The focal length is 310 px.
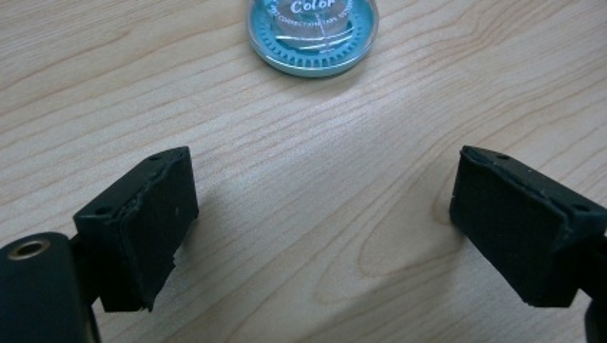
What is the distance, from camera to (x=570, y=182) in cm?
10.8

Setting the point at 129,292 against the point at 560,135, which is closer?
the point at 129,292

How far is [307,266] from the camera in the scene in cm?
9.5

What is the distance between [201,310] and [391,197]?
0.225 feet

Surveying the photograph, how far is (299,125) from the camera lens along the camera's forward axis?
0.115 meters

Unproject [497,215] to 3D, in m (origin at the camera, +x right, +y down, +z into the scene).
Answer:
(0.046, 0.010, 0.074)

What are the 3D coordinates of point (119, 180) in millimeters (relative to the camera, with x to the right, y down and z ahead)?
(-42, 2, 71)

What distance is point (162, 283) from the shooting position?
0.072 m

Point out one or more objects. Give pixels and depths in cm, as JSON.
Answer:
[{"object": "blue tape dispenser", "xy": [312, 33], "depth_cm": 11.4}]

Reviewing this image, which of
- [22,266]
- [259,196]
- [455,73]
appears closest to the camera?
[22,266]

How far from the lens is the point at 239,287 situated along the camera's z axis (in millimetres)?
92

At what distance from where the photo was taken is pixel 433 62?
0.421 feet

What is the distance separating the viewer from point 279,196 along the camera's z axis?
0.104 metres

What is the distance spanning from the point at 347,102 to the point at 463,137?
0.147 feet

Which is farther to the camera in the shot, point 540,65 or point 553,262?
point 540,65

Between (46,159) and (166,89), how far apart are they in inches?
1.88

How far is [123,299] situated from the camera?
0.210 feet

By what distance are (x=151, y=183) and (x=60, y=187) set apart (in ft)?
0.190
